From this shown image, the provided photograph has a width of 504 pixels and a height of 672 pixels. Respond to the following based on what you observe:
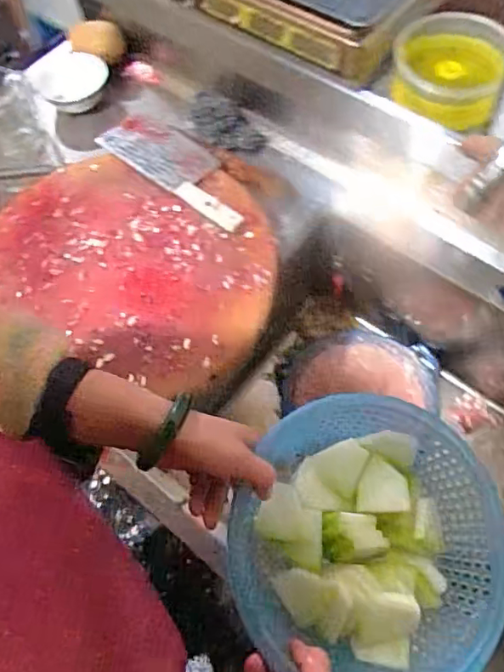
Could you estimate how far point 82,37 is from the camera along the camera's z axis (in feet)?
3.37

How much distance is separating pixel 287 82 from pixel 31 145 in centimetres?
43.3

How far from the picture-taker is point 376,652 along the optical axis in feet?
1.67

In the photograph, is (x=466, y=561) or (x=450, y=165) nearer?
(x=466, y=561)

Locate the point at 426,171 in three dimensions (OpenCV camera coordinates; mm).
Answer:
(244, -230, 758)

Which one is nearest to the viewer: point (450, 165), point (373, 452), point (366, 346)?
point (373, 452)

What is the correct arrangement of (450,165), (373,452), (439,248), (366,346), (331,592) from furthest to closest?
1. (366,346)
2. (439,248)
3. (450,165)
4. (373,452)
5. (331,592)

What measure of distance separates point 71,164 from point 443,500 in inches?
27.86

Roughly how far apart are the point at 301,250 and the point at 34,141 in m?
0.48

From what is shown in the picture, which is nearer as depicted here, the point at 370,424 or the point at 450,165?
the point at 370,424

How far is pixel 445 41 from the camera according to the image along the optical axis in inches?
30.74

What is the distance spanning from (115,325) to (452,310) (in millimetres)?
542

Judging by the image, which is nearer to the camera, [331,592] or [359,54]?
[331,592]

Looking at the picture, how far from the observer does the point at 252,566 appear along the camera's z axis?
529 mm

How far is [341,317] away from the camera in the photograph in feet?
3.27

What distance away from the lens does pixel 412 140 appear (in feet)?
2.46

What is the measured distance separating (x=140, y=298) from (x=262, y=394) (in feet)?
1.12

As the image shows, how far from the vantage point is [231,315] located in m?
0.70

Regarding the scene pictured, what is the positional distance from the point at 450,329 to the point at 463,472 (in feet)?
1.42

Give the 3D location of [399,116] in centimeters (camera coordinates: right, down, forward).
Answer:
(20.2, -30.2, 74.0)

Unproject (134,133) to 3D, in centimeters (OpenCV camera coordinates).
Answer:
(-19.1, -33.0, 88.1)

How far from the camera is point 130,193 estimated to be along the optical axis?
0.82 metres

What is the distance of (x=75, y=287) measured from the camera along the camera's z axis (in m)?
0.74
